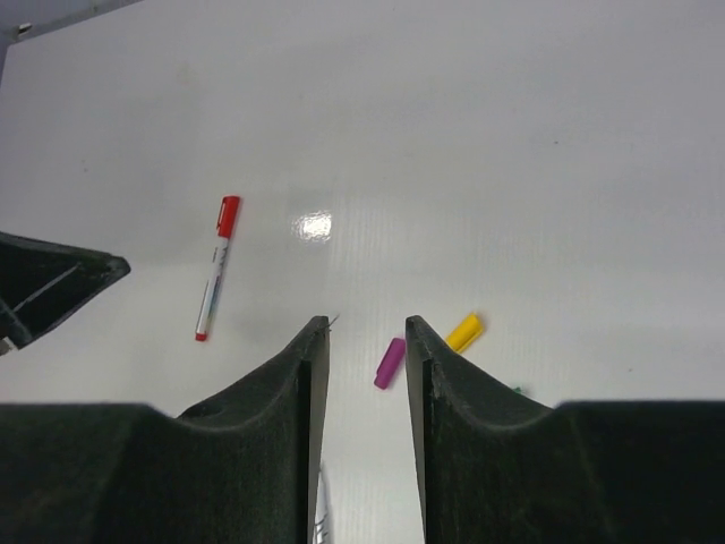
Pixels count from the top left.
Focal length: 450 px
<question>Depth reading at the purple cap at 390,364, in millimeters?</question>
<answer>336 mm.</answer>
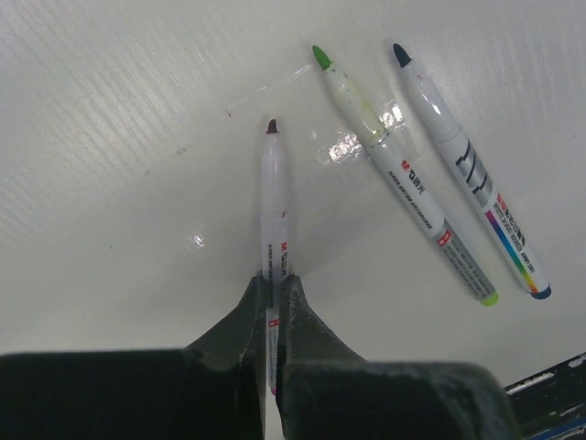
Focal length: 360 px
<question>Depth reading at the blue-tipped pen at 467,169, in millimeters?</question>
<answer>127 mm.</answer>
